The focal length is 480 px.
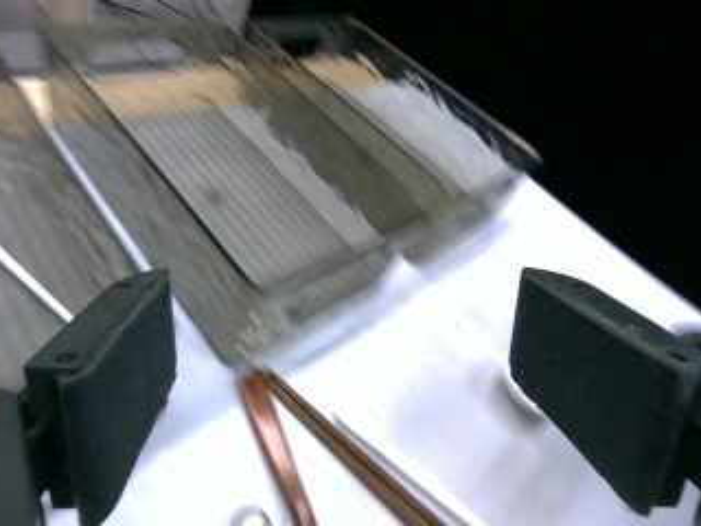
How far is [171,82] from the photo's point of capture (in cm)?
41.2

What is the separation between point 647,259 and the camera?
113.4 centimetres

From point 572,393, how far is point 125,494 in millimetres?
210

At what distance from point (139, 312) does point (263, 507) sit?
195 mm

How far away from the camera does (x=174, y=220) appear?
25.8 centimetres

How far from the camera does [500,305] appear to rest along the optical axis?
41.5 cm

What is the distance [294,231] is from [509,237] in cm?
23.4

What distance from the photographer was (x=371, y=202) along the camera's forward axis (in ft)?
1.168

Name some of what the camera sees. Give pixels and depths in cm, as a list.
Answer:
- brown chopsticks (347, 450): 27.2 cm

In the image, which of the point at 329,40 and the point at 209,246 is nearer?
the point at 209,246

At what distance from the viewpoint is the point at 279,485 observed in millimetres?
245

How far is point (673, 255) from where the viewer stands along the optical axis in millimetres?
1099

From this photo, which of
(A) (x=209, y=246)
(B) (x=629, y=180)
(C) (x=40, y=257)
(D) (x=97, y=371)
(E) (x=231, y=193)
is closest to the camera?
(D) (x=97, y=371)

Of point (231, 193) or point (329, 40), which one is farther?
point (329, 40)

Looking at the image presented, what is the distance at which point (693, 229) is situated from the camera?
1.061 metres

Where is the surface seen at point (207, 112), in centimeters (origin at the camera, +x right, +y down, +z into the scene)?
(-13.4, -14.0, 43.3)

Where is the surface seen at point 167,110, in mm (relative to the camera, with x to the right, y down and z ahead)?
(-164, -137, 412)

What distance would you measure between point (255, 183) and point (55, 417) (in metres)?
0.347
